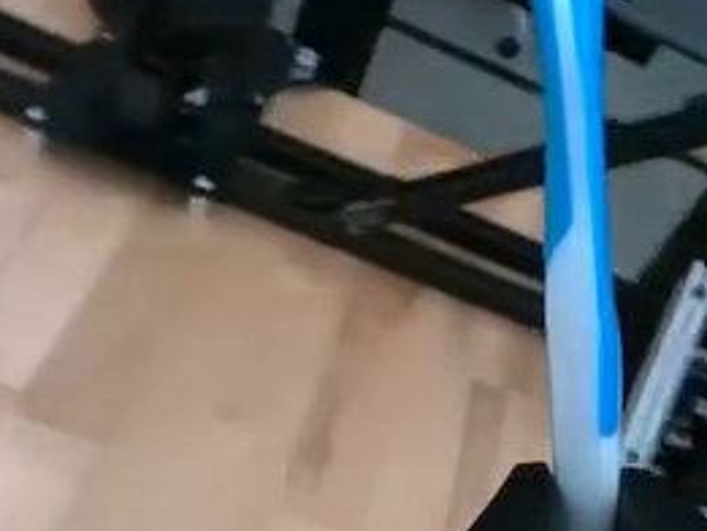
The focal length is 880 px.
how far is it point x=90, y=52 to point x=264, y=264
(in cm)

17.2 cm

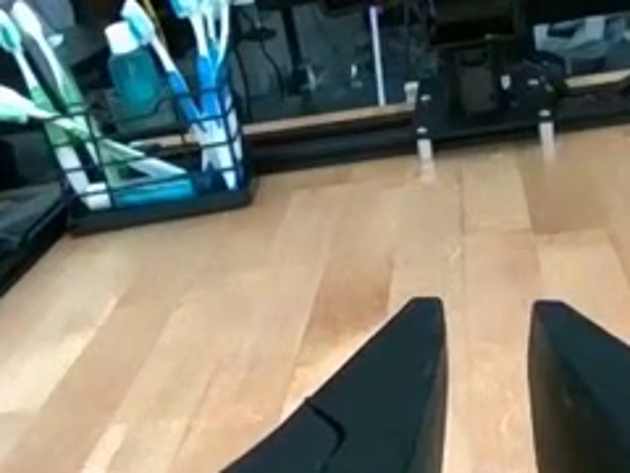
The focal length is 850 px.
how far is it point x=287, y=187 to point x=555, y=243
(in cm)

27.1 cm

